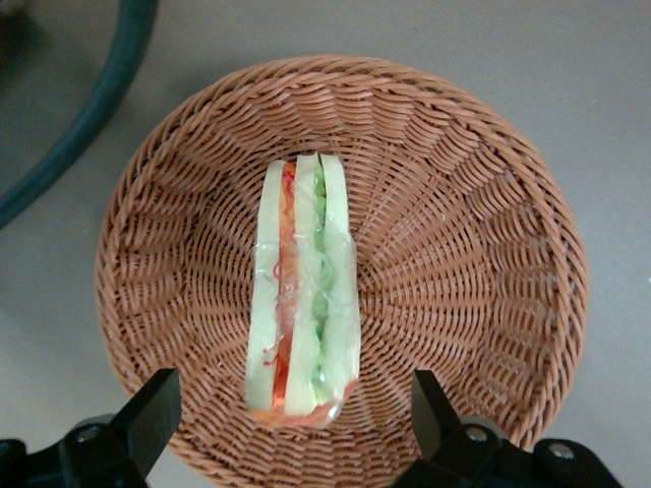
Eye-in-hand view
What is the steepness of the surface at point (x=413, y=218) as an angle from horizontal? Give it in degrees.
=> 5
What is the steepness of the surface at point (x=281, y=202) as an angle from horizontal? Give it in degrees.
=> 45
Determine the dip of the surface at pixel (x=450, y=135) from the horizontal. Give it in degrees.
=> 61
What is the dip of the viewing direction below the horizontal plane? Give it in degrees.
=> 77
